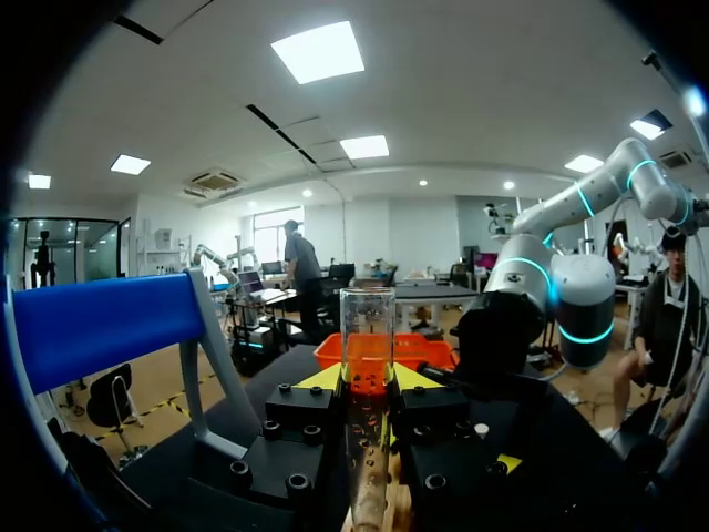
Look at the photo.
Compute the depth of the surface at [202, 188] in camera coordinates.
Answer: 3409 mm.
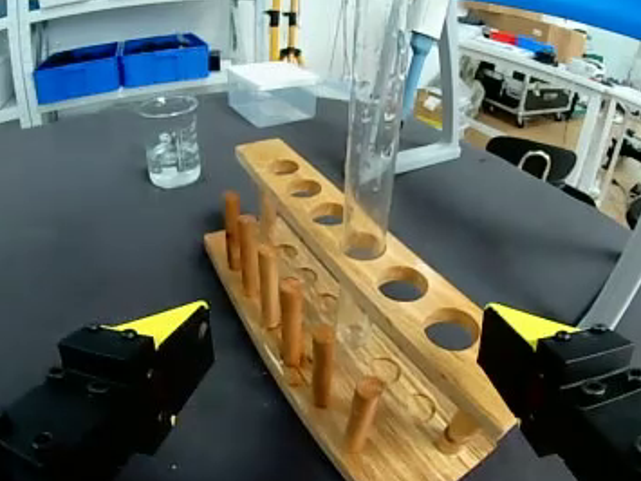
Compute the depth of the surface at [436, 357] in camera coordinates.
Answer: 129 mm.
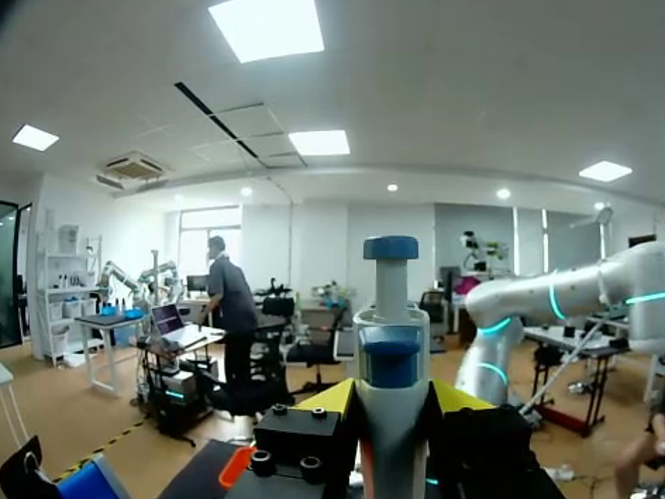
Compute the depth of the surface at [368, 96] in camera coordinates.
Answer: 2236 mm.
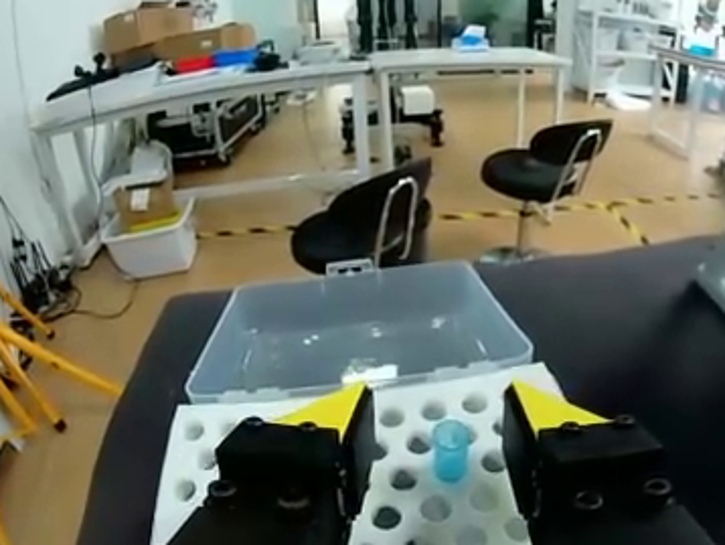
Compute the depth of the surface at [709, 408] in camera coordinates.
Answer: 166 mm.
